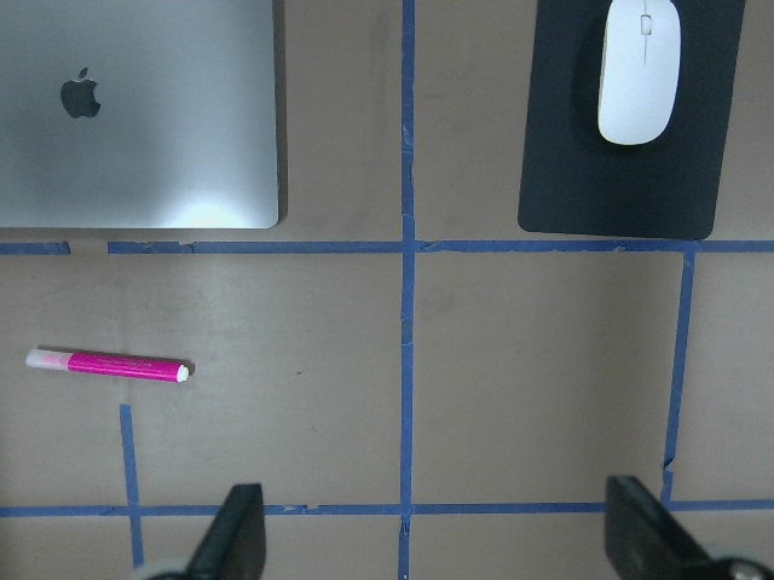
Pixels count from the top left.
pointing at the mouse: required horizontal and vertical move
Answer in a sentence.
You'd go 178 millimeters to the right and 195 millimeters up.

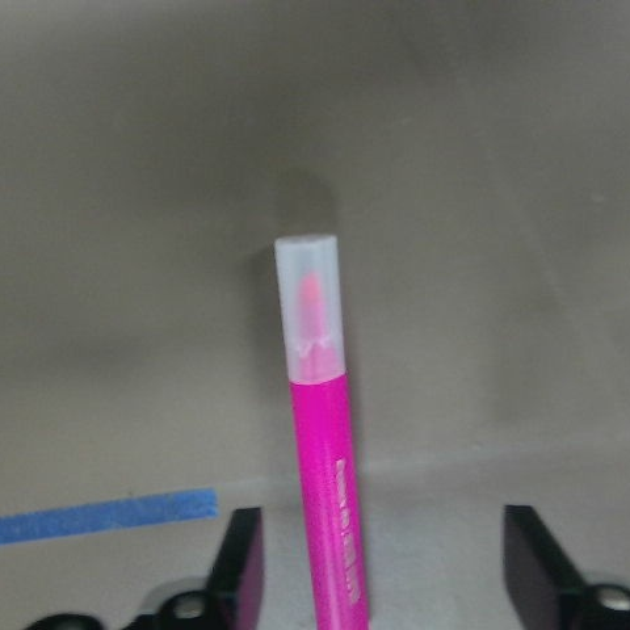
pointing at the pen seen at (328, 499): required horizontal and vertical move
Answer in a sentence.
You'd go 14 millimeters to the left and 6 millimeters up.

